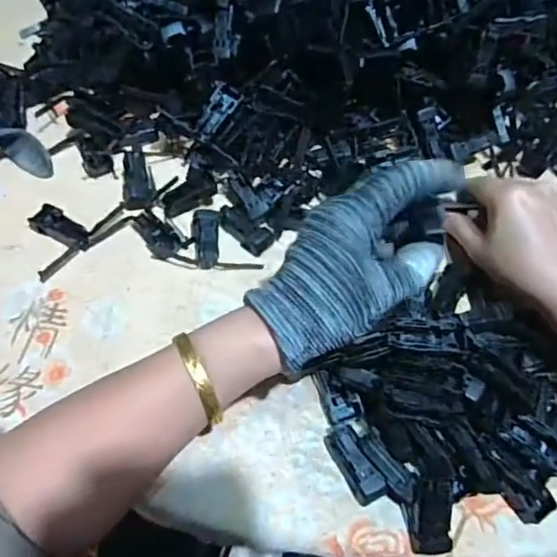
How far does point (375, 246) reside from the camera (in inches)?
11.27

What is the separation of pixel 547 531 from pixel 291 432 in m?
0.168

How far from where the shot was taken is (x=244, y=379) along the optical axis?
0.281 metres

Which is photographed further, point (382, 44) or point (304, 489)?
point (382, 44)

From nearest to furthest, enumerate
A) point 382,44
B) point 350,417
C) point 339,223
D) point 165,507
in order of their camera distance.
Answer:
1. point 339,223
2. point 165,507
3. point 350,417
4. point 382,44

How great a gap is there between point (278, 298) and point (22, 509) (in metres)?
0.161

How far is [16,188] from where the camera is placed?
430 millimetres

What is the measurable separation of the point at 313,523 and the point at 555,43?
50.6 cm

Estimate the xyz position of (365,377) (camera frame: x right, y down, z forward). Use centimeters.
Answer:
(5.5, 6.3, 34.1)

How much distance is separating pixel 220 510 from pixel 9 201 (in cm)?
28.7

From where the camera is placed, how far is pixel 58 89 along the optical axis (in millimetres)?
485

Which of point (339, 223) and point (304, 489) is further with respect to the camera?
point (304, 489)

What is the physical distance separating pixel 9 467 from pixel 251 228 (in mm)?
232

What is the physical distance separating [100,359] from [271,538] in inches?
6.27

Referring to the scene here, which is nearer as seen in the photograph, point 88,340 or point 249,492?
point 249,492

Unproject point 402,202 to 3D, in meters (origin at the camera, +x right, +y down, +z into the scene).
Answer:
(0.066, -0.040, 0.284)

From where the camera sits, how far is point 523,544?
32.5cm

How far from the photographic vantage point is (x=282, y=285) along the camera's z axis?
0.286 metres

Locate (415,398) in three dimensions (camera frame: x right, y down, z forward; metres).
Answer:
(0.079, 0.069, 0.311)

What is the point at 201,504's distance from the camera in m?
0.317

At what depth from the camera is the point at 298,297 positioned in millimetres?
278

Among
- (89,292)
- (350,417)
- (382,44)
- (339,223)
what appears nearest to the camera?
(339,223)

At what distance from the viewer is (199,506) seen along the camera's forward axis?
0.317m
